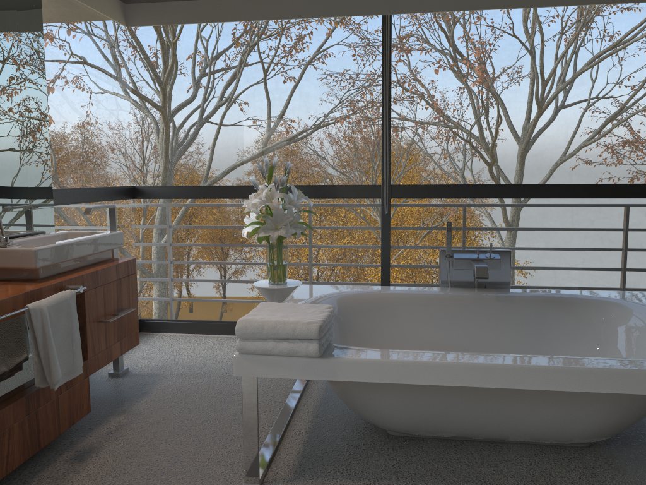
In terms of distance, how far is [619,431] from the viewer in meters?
2.25

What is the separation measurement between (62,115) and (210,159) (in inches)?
457

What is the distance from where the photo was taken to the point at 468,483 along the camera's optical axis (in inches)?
82.2

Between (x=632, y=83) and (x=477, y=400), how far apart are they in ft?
13.9

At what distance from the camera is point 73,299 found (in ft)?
7.62

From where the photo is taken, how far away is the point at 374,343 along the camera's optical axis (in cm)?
300

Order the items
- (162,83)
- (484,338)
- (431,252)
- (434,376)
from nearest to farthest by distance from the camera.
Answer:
(434,376), (484,338), (162,83), (431,252)

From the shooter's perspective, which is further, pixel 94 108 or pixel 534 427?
pixel 94 108

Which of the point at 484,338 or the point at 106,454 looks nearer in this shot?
the point at 106,454

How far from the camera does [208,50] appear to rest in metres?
6.28

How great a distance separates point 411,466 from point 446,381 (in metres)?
0.51

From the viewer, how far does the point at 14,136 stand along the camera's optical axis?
8.97 feet

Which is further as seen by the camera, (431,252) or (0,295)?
(431,252)

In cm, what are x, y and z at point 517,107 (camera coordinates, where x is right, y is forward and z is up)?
(185, 531, 123)

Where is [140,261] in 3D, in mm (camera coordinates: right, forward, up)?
(-2798, 8570, -380)

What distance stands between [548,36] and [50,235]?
4695mm

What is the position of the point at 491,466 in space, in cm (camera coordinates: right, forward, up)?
(67, 221, -91)

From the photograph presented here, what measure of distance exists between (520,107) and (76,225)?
477 inches

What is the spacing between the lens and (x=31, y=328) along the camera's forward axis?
82.6 inches

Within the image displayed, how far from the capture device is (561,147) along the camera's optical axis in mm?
5124

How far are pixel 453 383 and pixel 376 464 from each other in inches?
21.9

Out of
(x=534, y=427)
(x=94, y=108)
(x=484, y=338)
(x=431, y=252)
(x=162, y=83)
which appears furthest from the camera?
(x=431, y=252)

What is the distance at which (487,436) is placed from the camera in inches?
91.8
